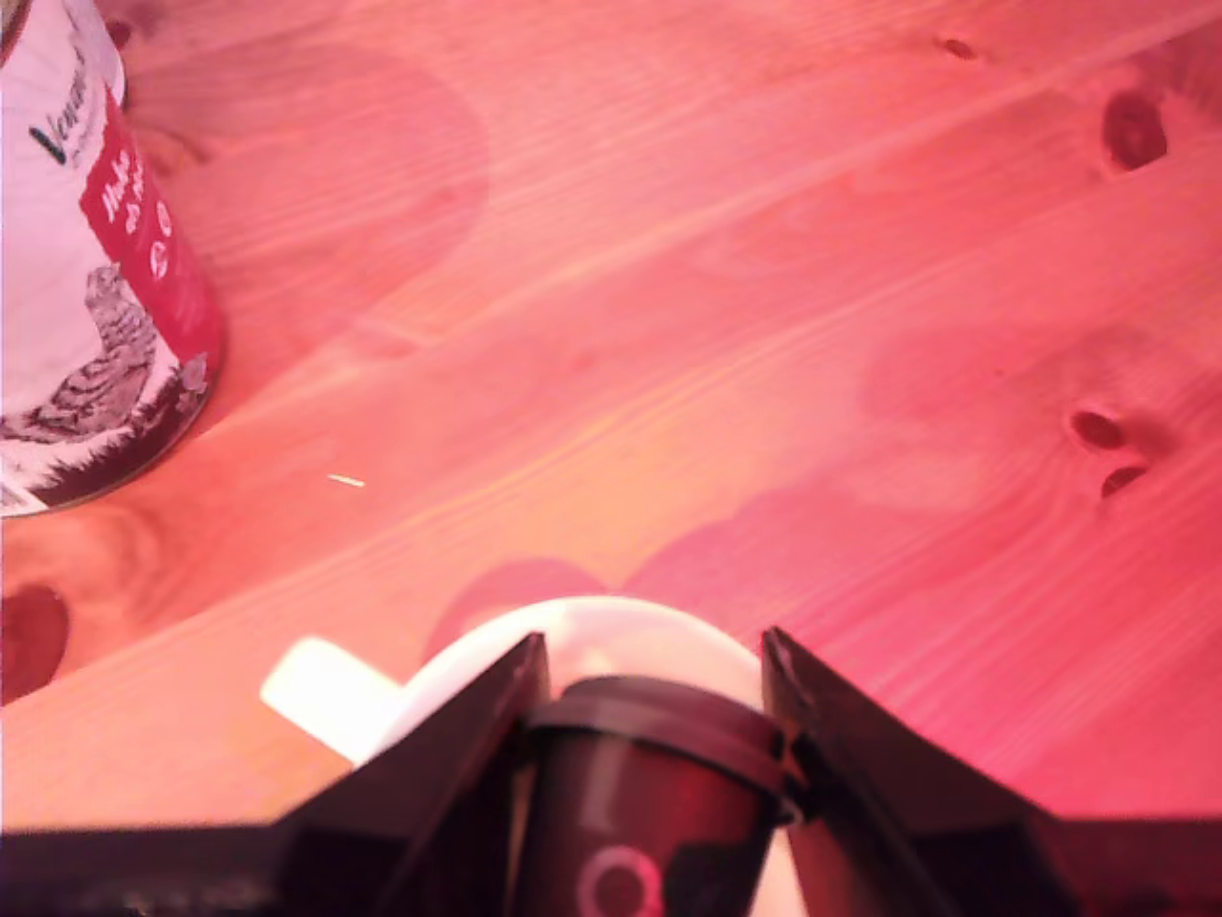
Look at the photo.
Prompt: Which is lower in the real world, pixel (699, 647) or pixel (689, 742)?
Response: pixel (699, 647)

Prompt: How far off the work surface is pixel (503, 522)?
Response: 0.0 inches

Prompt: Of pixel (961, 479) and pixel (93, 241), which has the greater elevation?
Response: pixel (93, 241)

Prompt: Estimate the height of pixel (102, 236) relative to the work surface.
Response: 2.8 inches

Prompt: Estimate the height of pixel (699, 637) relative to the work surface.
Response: 3.1 inches

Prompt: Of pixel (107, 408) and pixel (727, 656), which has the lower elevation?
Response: pixel (107, 408)

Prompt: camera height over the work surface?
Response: 8.7 inches

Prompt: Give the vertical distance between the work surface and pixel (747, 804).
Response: 5.0 inches

